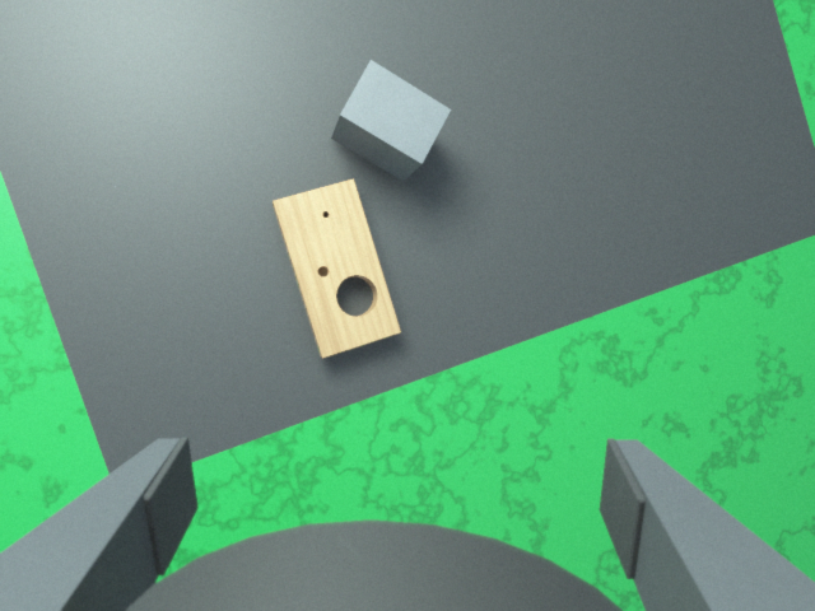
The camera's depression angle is 78°.
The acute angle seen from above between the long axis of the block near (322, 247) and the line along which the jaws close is 73°.
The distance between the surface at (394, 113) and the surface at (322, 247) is 0.11 metres.
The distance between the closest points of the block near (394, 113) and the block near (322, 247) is 0.02 metres.
